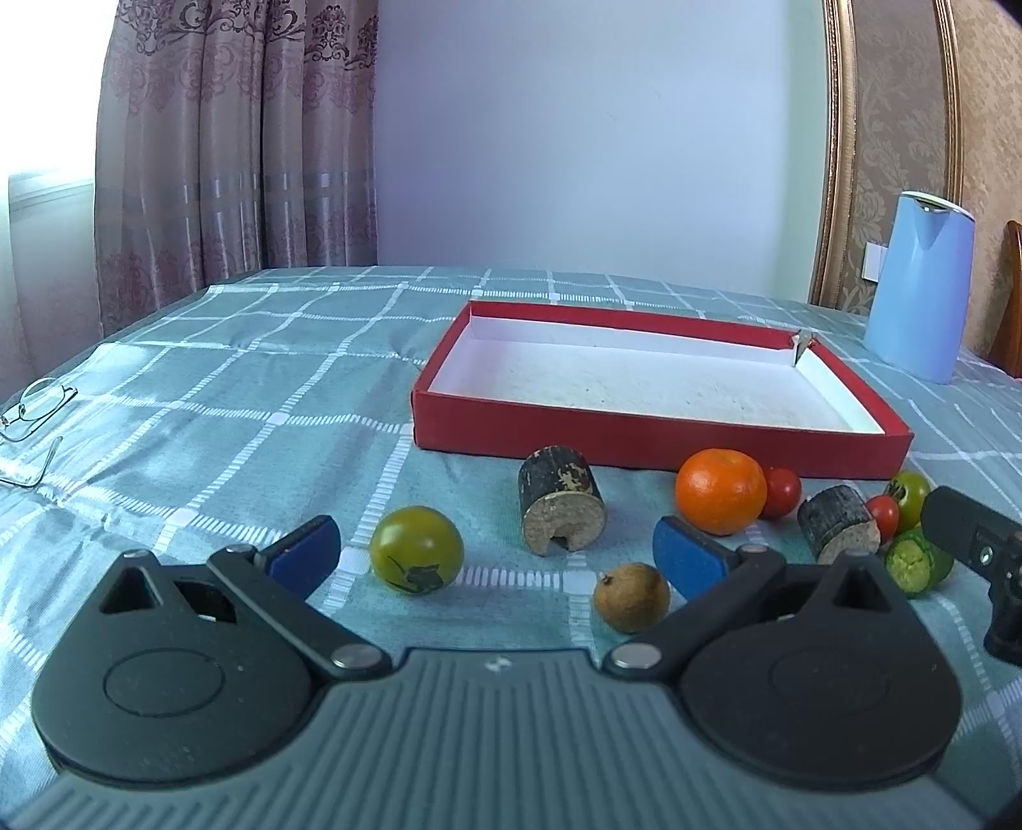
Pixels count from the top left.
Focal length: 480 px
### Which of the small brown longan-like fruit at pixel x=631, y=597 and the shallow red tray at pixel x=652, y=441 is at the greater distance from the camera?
the shallow red tray

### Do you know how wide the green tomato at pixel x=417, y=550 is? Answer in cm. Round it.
3 centimetres

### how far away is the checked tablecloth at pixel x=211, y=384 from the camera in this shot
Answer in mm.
310 millimetres

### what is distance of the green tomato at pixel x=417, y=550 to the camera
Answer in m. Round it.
0.15 metres

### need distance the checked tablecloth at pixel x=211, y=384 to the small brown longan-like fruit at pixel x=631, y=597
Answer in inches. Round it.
13 inches

